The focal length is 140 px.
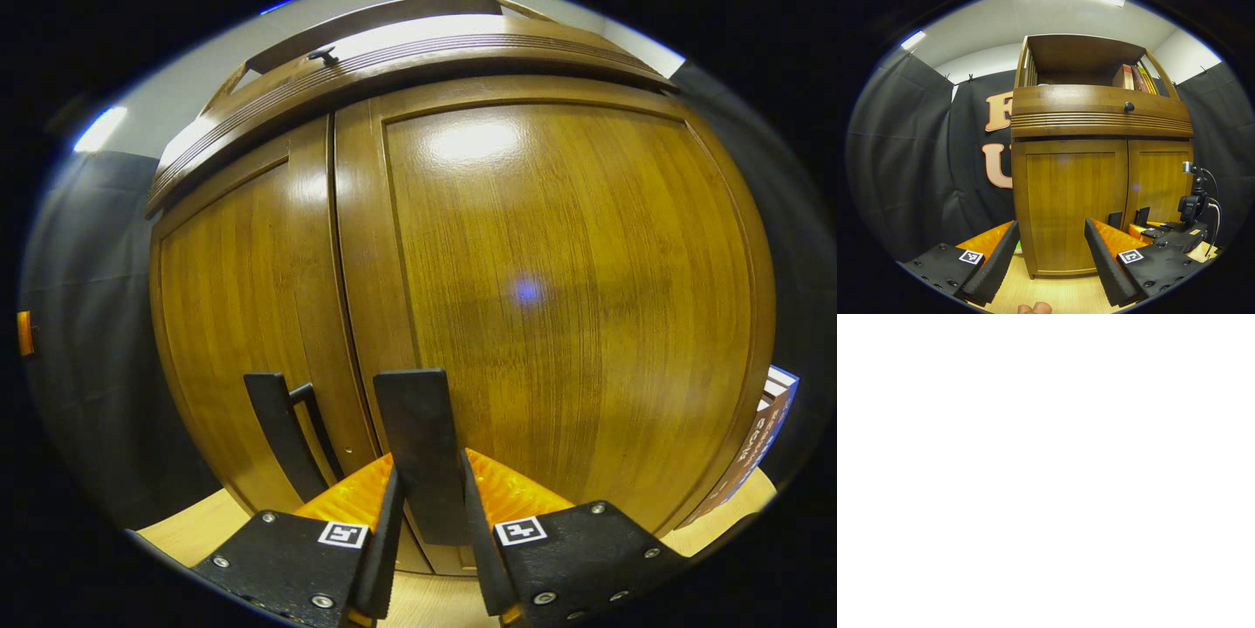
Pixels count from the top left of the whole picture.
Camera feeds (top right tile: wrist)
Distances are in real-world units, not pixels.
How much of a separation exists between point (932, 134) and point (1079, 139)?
0.908 meters

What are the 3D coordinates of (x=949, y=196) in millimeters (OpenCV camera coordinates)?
(-648, 297, 734)

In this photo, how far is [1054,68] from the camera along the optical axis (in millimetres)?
692

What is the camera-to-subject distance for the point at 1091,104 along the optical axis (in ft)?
0.987

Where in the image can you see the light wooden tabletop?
(1060, 292)

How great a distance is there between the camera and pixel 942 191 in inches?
27.20

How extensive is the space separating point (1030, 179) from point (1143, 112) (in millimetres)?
351

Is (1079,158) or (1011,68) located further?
(1011,68)

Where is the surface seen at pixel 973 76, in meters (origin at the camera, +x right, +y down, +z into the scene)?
(-0.718, -0.892, 1.002)

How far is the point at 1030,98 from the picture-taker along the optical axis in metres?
0.316

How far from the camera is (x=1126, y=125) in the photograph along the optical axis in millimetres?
288

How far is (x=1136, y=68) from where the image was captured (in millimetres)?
441

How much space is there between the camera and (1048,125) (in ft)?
0.997

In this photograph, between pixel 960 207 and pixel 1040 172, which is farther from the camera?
pixel 960 207

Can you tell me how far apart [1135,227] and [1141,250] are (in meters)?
0.269

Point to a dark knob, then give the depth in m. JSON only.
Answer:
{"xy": [1129, 106], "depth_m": 0.272}

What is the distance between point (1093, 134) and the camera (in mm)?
294

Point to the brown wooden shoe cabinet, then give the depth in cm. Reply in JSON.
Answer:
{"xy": [1100, 126], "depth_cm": 29.3}

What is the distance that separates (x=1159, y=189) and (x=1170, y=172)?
2.66 inches

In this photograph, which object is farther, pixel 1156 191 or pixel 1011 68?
pixel 1011 68
